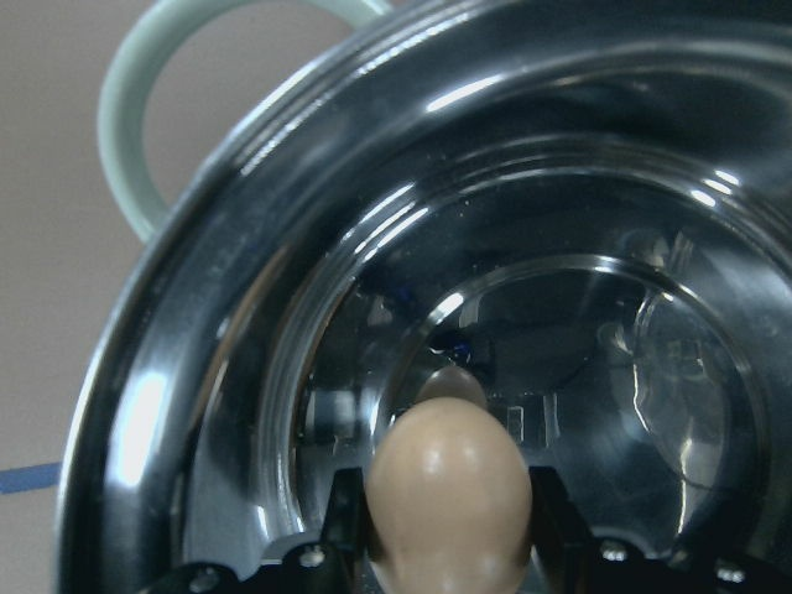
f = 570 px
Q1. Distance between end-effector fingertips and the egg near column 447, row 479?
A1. Around 3.1 cm.

